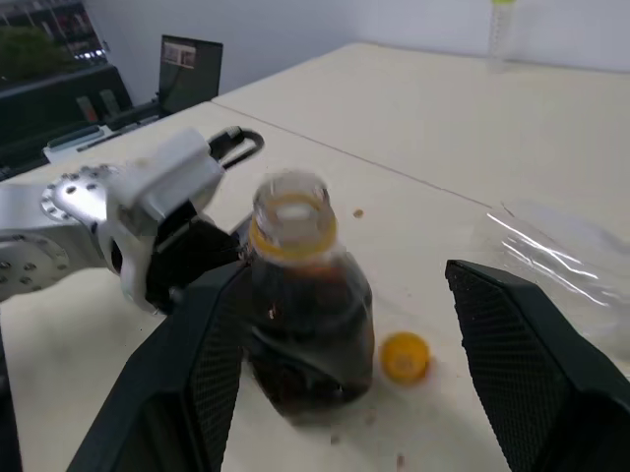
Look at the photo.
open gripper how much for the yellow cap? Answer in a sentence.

My estimate is 1.3 inches.

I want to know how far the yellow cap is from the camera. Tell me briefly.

About 9.9 inches.

